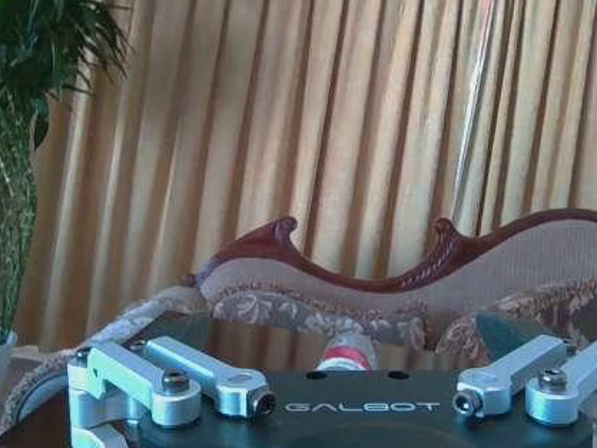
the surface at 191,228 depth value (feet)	9
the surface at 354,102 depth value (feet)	8
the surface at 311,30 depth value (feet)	8
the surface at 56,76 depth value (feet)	6
